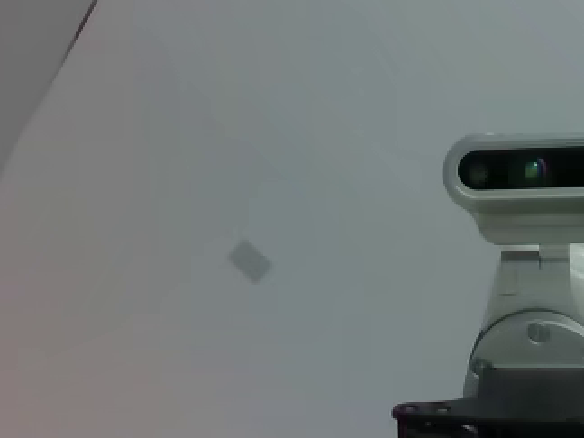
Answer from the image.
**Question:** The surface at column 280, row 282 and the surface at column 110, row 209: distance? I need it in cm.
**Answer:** 13.8 centimetres

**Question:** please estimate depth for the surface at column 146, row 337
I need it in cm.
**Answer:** 83.2 centimetres

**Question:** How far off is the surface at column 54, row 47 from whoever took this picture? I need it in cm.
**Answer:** 81.3 centimetres

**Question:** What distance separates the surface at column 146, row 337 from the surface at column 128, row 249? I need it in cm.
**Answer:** 6.7 centimetres

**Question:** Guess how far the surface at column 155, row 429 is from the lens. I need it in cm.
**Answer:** 83.1 centimetres

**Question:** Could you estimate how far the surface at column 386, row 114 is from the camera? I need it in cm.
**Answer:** 82.1 centimetres

